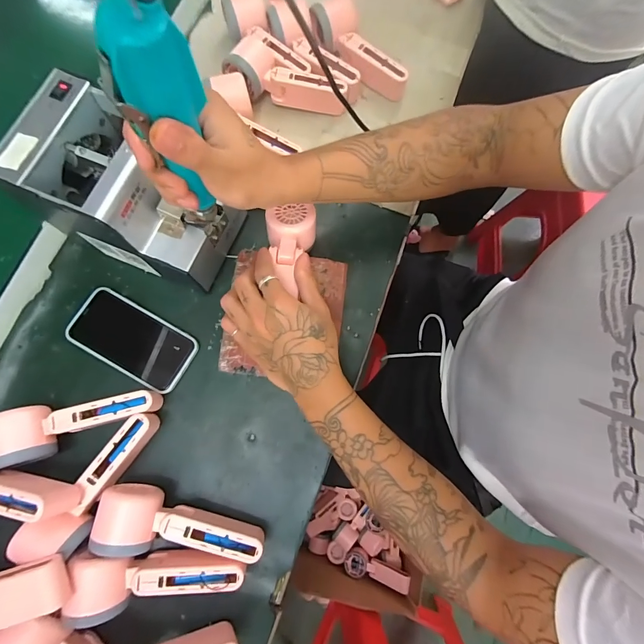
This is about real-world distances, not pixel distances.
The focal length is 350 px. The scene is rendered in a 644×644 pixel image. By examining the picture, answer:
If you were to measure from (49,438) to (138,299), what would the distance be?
17.4 cm

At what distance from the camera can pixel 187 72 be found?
0.20 meters

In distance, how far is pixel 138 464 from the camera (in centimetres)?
39.4

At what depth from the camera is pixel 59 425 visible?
0.36m

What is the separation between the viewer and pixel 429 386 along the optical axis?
0.63 meters

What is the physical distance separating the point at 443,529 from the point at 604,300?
235 millimetres

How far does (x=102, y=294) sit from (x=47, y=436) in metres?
0.17

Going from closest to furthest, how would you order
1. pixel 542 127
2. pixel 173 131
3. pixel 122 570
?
pixel 173 131 → pixel 542 127 → pixel 122 570

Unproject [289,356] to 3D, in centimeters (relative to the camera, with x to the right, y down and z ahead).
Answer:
(-3.2, 3.4, 33.6)

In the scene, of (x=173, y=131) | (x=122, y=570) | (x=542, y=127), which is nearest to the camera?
(x=173, y=131)

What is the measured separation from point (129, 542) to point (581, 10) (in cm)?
82.4

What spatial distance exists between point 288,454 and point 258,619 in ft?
0.54

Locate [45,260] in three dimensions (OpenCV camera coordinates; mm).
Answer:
(-337, -75, 422)

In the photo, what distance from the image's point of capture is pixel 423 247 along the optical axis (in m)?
1.21

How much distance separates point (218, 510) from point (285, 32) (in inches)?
24.70

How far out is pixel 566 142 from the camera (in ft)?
0.94

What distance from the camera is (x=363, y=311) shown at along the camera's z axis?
0.44 m

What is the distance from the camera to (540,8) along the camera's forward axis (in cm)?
47.4

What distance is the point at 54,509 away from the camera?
32.3 cm

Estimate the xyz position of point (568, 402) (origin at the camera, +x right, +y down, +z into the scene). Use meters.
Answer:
(0.203, 0.066, 0.284)

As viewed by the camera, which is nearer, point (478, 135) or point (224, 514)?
point (478, 135)

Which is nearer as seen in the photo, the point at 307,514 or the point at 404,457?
the point at 404,457
